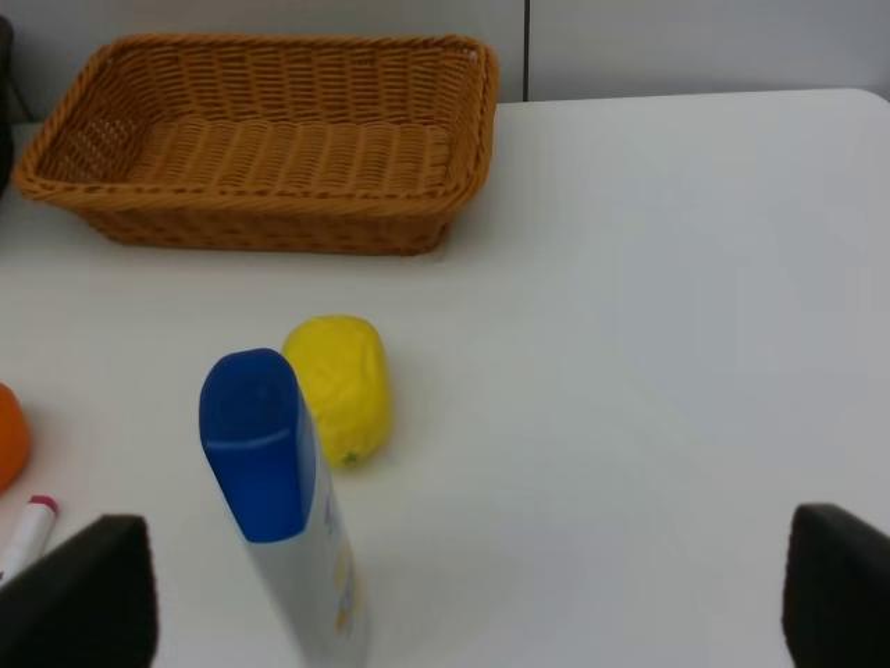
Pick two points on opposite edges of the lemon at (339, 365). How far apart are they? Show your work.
Actual span ≈ 7.8 cm
Opposite edges: (319, 317), (375, 452)
Span in pixels = √((375 - 319)² + (452 - 317)²) = 146 px
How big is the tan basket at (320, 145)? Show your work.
Actual span ≈ 29.8 cm
Opposite edges: (32, 143), (491, 145)
Span in pixels = √((491 - 32)² + (145 - 143)²) = 459 px
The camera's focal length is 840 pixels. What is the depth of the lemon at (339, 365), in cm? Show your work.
Depth = focal length × actual span / span in pixels = 840 × 7.8 / 146 = 44.9 cm
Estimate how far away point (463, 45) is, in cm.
61.3
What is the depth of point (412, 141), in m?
0.639
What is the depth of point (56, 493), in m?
0.445
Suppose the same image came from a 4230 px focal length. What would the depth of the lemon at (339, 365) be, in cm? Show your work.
Depth = focal length × actual span / span in pixels = 4230 × 7.8 / 146 = 226.0 cm
